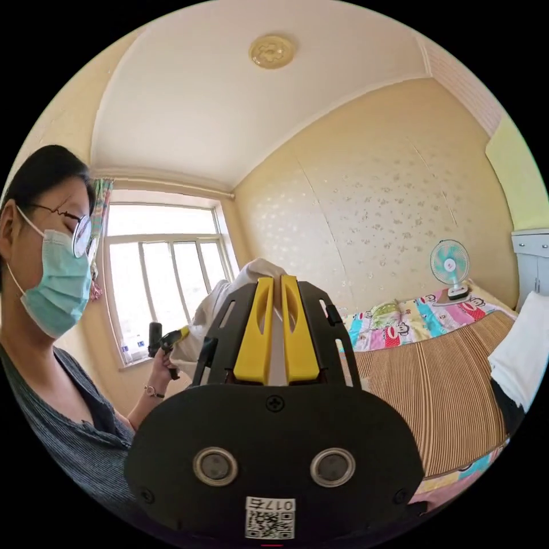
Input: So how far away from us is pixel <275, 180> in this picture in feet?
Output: I'd estimate 6.9 feet.
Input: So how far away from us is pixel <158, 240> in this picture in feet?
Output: I'd estimate 6.5 feet.
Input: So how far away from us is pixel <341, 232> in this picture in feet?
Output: I'd estimate 5.5 feet.
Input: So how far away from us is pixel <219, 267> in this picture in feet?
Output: I'd estimate 8.8 feet.
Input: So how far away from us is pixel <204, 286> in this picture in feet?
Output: I'd estimate 7.7 feet.
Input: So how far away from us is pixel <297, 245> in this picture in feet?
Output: I'd estimate 6.8 feet.
